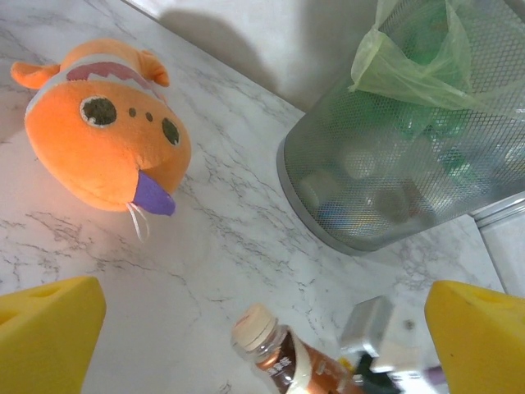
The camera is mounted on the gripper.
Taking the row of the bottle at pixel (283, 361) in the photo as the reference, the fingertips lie above it.
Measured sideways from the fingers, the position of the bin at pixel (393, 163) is 4.8 inches to the right.
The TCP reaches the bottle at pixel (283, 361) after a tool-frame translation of 0.5 inches to the right, 5.8 inches down and 3.0 inches forward.
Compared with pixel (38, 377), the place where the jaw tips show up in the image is higher.
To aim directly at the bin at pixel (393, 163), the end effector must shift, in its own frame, down.
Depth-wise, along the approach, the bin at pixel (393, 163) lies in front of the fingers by 8.5 inches.
